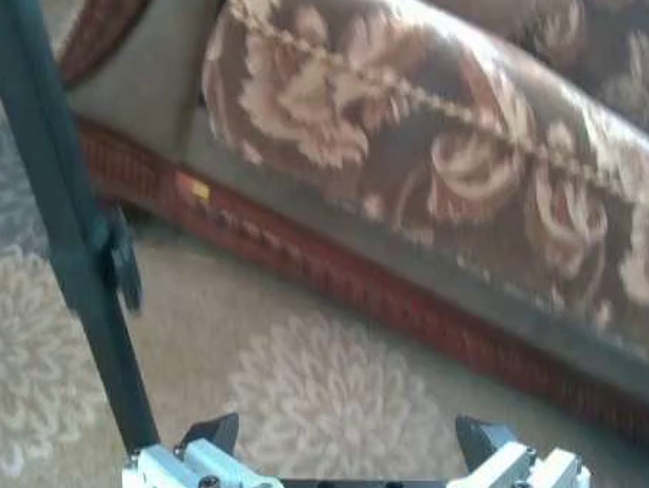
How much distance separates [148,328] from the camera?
783 millimetres

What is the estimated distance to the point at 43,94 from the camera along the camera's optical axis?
20.5 cm

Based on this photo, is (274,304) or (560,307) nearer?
(560,307)

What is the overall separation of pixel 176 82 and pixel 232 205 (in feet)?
0.578

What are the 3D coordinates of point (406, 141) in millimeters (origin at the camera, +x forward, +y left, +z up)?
(677, -117, 109)

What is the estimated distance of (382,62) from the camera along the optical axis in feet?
2.160

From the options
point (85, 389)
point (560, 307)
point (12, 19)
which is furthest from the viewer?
point (560, 307)

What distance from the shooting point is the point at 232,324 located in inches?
33.85

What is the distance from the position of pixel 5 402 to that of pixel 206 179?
385mm

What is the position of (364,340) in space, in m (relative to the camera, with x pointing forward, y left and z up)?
(0.967, -0.083, -0.150)

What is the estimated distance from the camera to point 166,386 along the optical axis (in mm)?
728

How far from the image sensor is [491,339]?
2.915 ft

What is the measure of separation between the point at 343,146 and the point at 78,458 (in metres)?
0.480

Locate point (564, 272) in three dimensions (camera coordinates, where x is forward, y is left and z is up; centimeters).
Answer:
(72.2, -37.2, -3.4)

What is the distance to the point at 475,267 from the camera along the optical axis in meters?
0.733

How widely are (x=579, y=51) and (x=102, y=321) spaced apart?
125.1cm

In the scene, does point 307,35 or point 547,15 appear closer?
point 307,35

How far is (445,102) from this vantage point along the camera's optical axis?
66.6cm

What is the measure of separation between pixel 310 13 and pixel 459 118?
9.25 inches

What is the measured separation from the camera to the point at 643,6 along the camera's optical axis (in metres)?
1.156

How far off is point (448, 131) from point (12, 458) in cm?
66.0

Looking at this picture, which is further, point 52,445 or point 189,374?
point 189,374

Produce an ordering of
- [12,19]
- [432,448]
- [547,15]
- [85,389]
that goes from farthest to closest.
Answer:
[547,15], [432,448], [85,389], [12,19]
